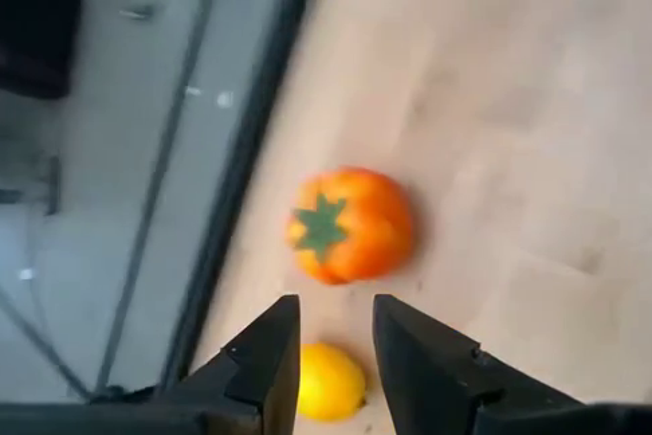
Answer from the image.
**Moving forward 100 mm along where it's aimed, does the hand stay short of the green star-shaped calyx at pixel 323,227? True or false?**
true

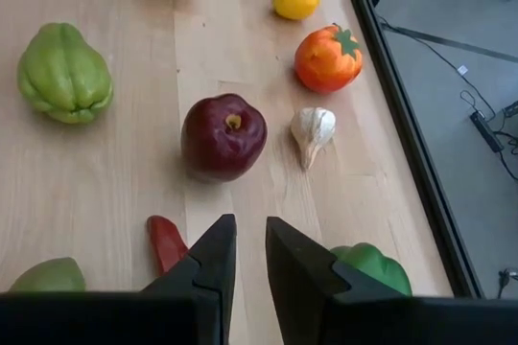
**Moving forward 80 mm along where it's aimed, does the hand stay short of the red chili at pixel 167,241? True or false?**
true

